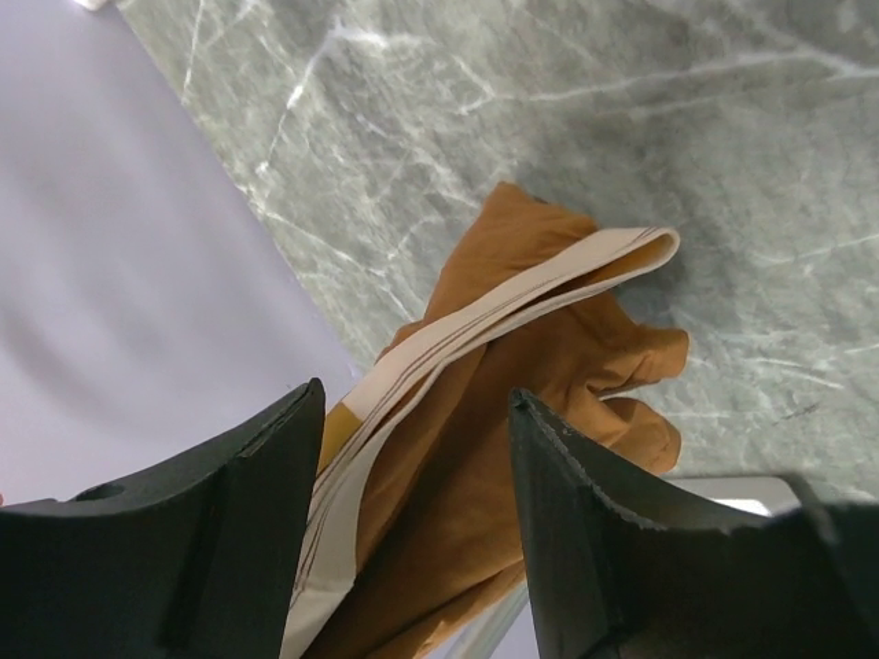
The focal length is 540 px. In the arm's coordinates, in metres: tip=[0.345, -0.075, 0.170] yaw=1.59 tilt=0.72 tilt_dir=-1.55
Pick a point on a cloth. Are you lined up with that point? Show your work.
Cloth: at (550, 330)
Spot straight below the gripper: (677, 158)
Offset right in the picture ≈ -0.007 m
Offset up in the picture ≈ -0.057 m
Picture right, in the arm's axes = (cos(yaw), sin(yaw)) = (cos(1.59), sin(1.59)) = (-0.019, 1.000)
Picture up, in the arm's axes = (-sin(yaw), cos(yaw)) = (-1.000, -0.019)
Move = offset right * picture right + offset up * picture up = -0.007 * (-0.019, 1.000) + (-0.057) * (-1.000, -0.019) = (0.057, -0.006) m
Target = tip + move = (0.345, -0.075) + (0.057, -0.006) = (0.402, -0.081) m
Distance to move = sqrt(0.057^2 + (-0.006)^2) = 0.057 m
Lined up (within 0.02 m)? 0.057 >= 0.02, so no
